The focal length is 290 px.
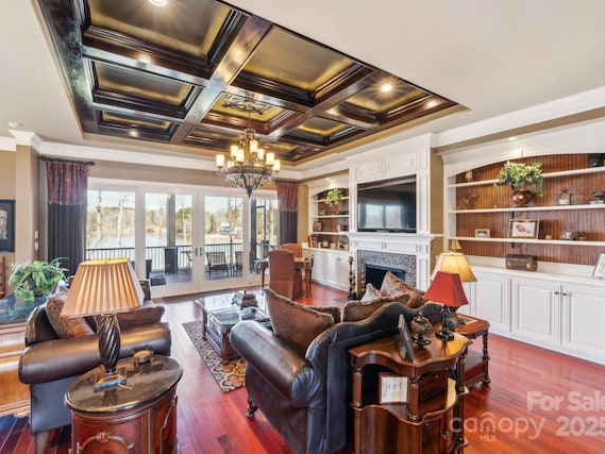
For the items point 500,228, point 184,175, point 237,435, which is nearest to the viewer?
point 237,435

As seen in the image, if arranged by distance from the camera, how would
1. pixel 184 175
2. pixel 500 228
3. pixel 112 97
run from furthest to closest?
pixel 184 175
pixel 500 228
pixel 112 97

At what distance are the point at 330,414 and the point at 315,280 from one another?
5.68 metres

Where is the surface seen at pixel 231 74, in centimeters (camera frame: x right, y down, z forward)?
(-68, -145, 273)

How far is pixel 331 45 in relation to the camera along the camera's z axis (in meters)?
2.24

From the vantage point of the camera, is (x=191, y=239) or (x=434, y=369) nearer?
(x=434, y=369)

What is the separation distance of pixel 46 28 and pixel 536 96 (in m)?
4.40

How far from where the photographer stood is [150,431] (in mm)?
1488

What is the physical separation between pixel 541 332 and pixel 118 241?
270 inches

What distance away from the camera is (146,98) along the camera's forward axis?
140 inches

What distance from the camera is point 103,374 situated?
1594 millimetres

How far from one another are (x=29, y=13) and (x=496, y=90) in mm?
3866

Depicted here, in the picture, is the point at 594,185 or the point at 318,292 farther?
the point at 318,292

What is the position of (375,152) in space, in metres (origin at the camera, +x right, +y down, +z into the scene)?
(1.33, -1.36, 5.28)

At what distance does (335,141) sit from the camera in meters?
5.12

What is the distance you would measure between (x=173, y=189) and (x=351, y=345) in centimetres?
542

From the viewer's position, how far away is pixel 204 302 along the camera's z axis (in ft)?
13.4

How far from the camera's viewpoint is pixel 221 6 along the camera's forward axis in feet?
6.74

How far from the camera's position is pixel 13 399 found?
2.07m

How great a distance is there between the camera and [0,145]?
4192mm

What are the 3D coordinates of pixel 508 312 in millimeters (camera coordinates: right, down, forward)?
(2689, 1111, 3831)

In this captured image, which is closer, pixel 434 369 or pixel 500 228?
pixel 434 369

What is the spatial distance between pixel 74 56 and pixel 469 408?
4.41 m
